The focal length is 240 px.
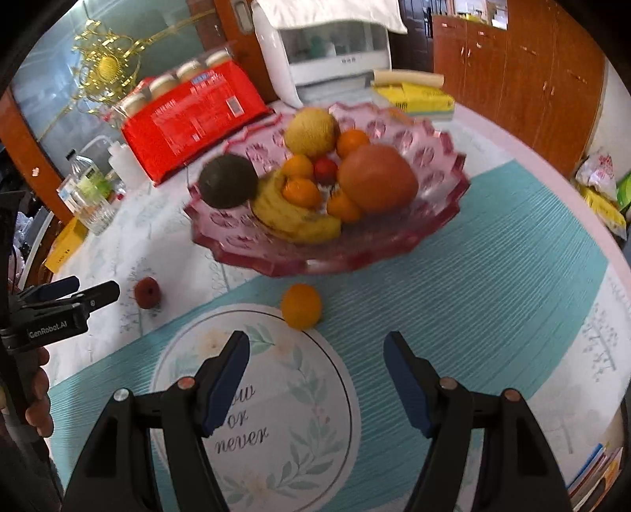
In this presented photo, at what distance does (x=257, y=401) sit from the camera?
0.552 ft

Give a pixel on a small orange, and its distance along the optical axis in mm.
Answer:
(301, 306), 177 mm

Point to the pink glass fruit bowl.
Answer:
(434, 221)

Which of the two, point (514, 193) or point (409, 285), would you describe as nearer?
point (409, 285)

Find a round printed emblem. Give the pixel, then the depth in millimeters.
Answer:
(276, 394), 170 millimeters

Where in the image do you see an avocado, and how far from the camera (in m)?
(228,180), 0.189 m

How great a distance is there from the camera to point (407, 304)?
0.190 meters

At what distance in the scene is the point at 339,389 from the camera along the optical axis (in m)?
0.164

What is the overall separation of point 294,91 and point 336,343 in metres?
0.450

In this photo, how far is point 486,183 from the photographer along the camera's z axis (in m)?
0.244

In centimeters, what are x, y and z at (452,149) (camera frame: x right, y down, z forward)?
(13.2, -11.7, 18.5)

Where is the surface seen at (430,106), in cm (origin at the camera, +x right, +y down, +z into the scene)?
(20.1, -29.1, 31.5)

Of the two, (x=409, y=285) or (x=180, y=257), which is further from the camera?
(x=180, y=257)

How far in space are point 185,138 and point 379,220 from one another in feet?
1.308

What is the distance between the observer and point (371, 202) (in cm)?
19.0

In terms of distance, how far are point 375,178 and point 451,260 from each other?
0.105 meters

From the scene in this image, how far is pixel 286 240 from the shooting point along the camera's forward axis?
0.686 ft

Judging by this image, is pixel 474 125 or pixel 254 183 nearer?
pixel 254 183

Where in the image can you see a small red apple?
[147,292]

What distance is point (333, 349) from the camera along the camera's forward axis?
18.2cm

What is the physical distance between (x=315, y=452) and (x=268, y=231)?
7.55 inches

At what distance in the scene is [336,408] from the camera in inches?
6.19
